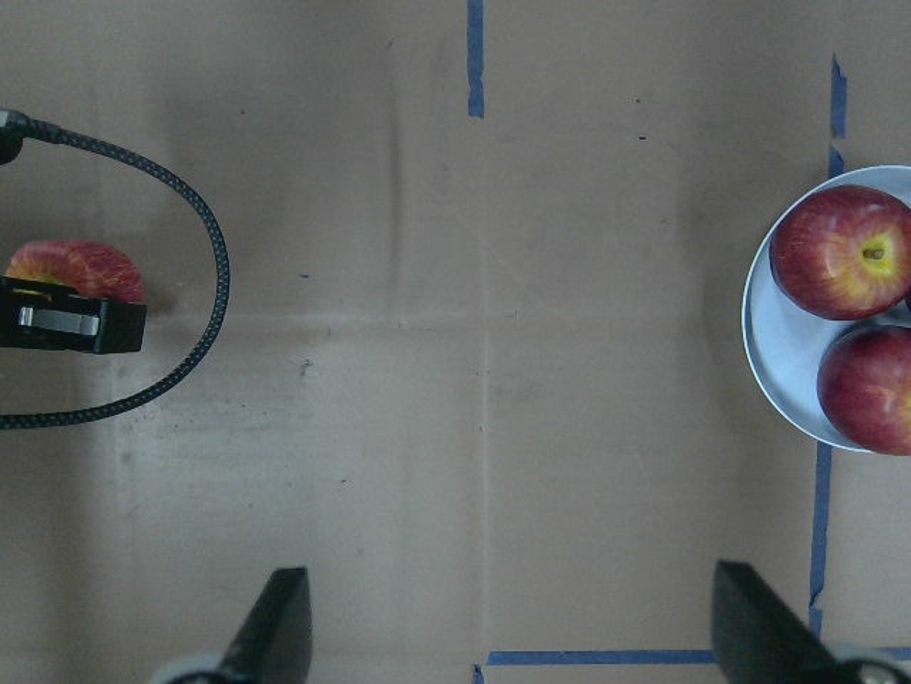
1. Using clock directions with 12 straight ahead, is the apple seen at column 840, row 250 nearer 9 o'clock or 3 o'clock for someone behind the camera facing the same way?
3 o'clock
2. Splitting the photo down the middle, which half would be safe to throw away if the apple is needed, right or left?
Left
